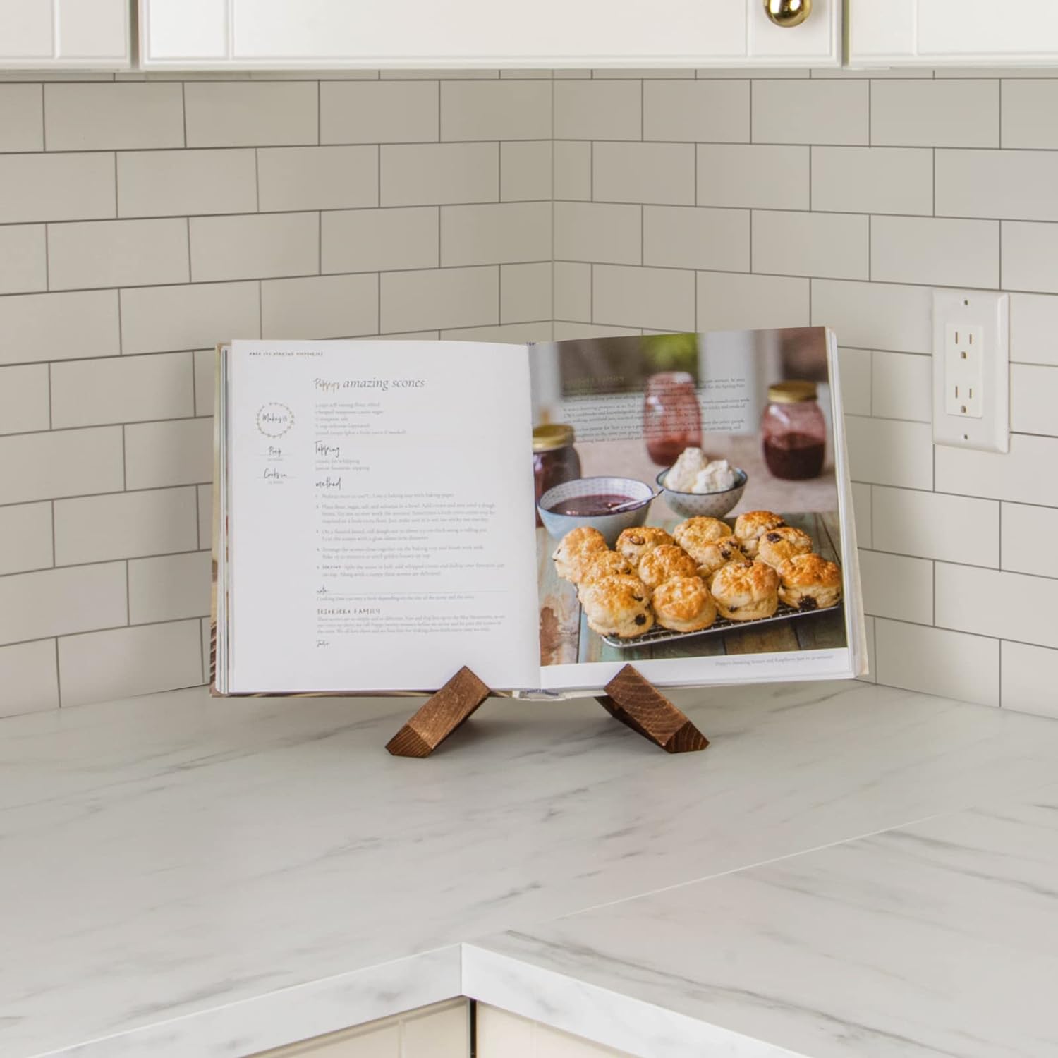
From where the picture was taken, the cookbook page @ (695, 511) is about 178.0 cm away.
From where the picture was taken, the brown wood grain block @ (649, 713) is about 173.5 cm away.
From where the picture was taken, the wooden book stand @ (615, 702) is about 176.8 cm away.
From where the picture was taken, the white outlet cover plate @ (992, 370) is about 180.7 cm away.
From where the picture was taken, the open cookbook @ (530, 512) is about 176.6 cm away.
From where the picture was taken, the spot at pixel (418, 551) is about 175.6 cm away.
